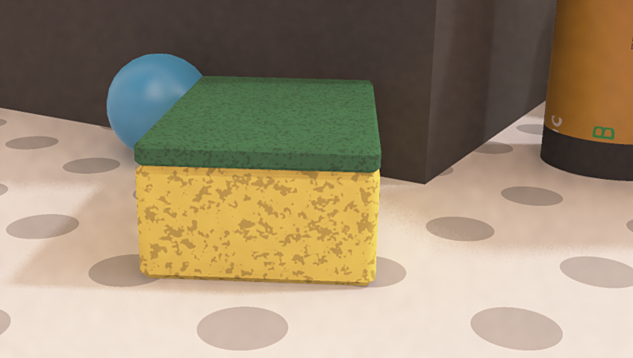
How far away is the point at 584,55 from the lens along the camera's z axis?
310 mm

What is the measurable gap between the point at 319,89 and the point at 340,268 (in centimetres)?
8.6

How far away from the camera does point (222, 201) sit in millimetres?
211

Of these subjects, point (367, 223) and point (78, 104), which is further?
point (78, 104)

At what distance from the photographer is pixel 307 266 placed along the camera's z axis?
21.6cm

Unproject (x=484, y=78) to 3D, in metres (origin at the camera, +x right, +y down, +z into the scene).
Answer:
(0.074, -0.044, 0.351)

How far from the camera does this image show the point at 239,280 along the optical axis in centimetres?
22.0

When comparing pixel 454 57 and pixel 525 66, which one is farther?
pixel 525 66

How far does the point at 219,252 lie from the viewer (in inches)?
8.50

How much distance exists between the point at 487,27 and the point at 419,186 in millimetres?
85

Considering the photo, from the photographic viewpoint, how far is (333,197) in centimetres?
21.0

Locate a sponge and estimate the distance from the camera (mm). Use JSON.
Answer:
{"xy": [262, 183], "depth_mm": 209}

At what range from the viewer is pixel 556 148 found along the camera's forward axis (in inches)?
12.94

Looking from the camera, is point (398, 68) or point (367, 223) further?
point (398, 68)

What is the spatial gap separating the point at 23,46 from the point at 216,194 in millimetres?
230

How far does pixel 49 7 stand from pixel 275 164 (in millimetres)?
221

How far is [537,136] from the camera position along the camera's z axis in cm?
38.1

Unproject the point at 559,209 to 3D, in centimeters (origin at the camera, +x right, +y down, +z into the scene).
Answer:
(8.6, 1.1, 28.2)
